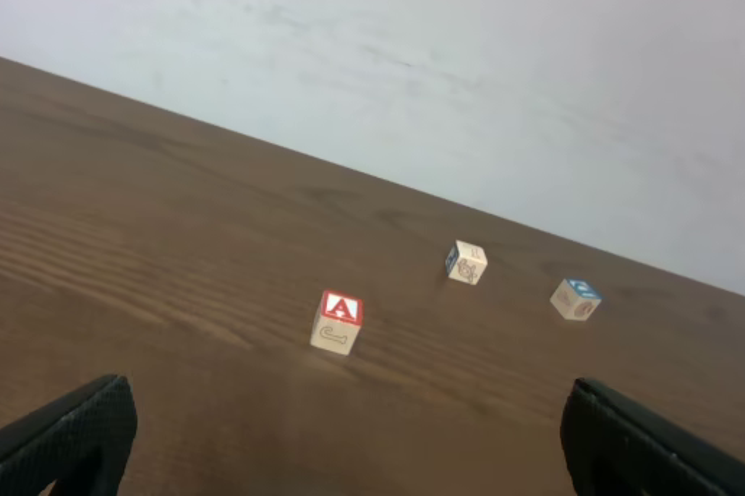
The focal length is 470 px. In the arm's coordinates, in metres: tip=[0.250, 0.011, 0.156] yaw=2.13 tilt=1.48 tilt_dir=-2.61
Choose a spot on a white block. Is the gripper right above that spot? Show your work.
White block: at (575, 300)
Spot straight below the gripper: below the image
Gap right in the image ~ 0.284 m
Gap up in the image ~ 0.300 m
Image right, in the arm's axes = (cos(yaw), sin(yaw)) = (cos(2.13), sin(2.13)) = (-0.531, 0.848)
Image up, in the arm's axes = (-sin(yaw), cos(yaw)) = (-0.848, -0.531)
Move = gap right * image right + gap up * image up = 0.284 * (-0.531, 0.848) + 0.300 * (-0.848, -0.531) = (-0.405, 0.082) m
Target = tip + move = (0.250, 0.011) + (-0.405, 0.082) = (-0.155, 0.093) m
Distance to move = sqrt((-0.405)**2 + 0.082**2) = 0.413 m
Lined up (within 0.02 m)? 0.413 >= 0.02, so no
